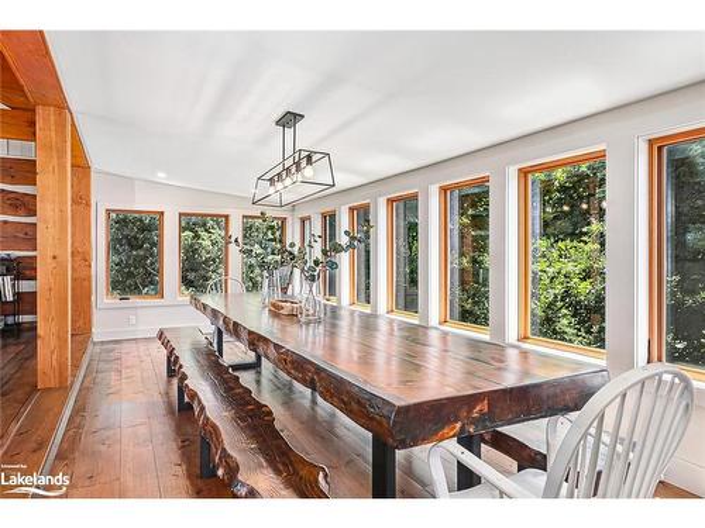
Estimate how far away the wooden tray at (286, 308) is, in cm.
304.7
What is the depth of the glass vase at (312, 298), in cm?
275.0
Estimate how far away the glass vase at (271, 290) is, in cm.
354.7
